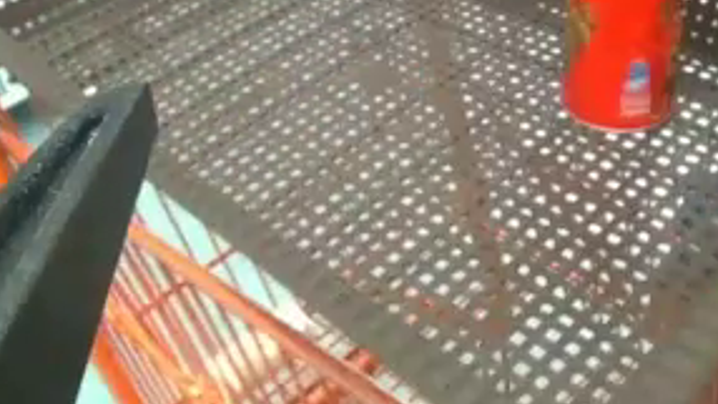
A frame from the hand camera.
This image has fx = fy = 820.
distance from camera to the point at (543, 126) in m? Round it. Answer: 0.47 m.
Need to know the nearer one: the point at (633, 397) or the point at (315, 56). Answer: The point at (633, 397).
Identify whichever of the point at (450, 101) and the point at (664, 322) lies farther from the camera. Answer: The point at (450, 101).
What distance is the point at (701, 257) from the camera at in m? Round it. Answer: 0.39 m.
The point at (500, 111) is less than 0.7 m from camera, true? Answer: Yes.
